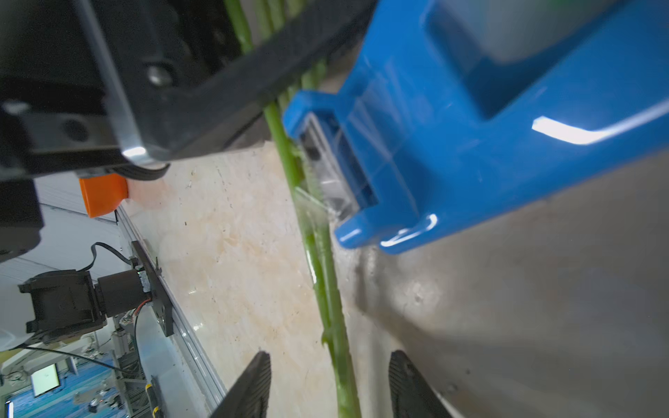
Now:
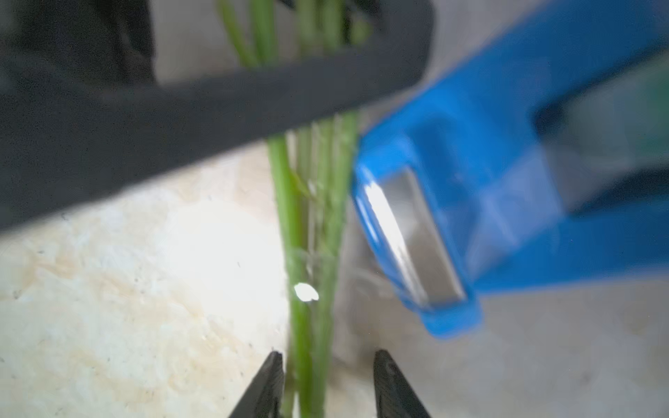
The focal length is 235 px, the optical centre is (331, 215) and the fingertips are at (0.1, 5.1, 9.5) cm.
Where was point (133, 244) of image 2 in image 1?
[259, 217]
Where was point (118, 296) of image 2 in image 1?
[255, 256]
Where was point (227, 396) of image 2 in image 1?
[317, 340]
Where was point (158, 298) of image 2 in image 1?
[274, 256]
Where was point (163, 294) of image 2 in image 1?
[276, 253]
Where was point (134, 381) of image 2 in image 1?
[267, 321]
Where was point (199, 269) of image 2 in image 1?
[292, 230]
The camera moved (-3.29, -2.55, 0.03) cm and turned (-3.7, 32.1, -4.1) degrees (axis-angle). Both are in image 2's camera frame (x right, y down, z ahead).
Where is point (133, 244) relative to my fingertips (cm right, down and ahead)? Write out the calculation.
Match in image 1: (259, 217)
Lens distortion: small
Corrected for the turn = (259, 217) rotated by (3.7, -32.1, 4.1) degrees = (60, 185)
Parallax in x = 60 - 133 = -73 px
Pixels from centre = 60 - 331 = -271 px
Depth = (focal length * move right - pixels from centre * move ahead) / parallax = (235 * (-3.29) - (-271) * 0.03) / (-73) = (-773.15 - (-8.13)) / (-73) = -765.02 / (-73) = 10.5 cm
Right of the camera = (x - centre x) * depth / focal length = (133 - 331) * 10.5 / 235 = -8.8 cm
Down from the camera = (y - centre y) * depth / focal length = (244 - 215) * 10.5 / 235 = 1.3 cm
Offset = (right, down, depth) - fingertips = (-8.8, 1.3, 10.5) - (0.1, 5.1, 9.5) = (-8.9, -3.8, 1.0) cm
Between the fingers? no
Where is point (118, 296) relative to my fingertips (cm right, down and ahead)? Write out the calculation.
Match in image 1: (255, 256)
Lens distortion: small
Corrected for the turn = (255, 256) rotated by (3.7, -32.1, 4.1) degrees = (49, 242)
Parallax in x = 49 - 118 = -69 px
Pixels from centre = 49 - 331 = -282 px
Depth = (focal length * move right - pixels from centre * move ahead) / parallax = (235 * (-3.29) - (-282) * 0.03) / (-69) = (-773.15 - (-8.46)) / (-69) = -764.69 / (-69) = 11.1 cm
Right of the camera ~ -10.1 cm
Down from the camera ~ 3.6 cm
Offset = (right, down, depth) - fingertips = (-10.1, 3.6, 11.1) - (0.1, 5.1, 9.5) = (-10.2, -1.5, 1.6) cm
Between the fingers? no
